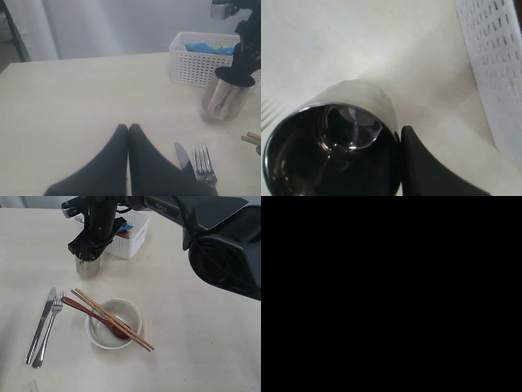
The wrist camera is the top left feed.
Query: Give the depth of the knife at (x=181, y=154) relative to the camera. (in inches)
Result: 12.9 in
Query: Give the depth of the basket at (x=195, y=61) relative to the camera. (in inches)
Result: 18.0 in
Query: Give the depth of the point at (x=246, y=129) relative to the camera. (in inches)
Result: 14.8 in
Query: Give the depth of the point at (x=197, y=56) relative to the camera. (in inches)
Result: 17.7 in
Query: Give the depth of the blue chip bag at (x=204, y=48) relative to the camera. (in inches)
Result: 19.7 in
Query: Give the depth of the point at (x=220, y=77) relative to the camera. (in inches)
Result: 14.0 in
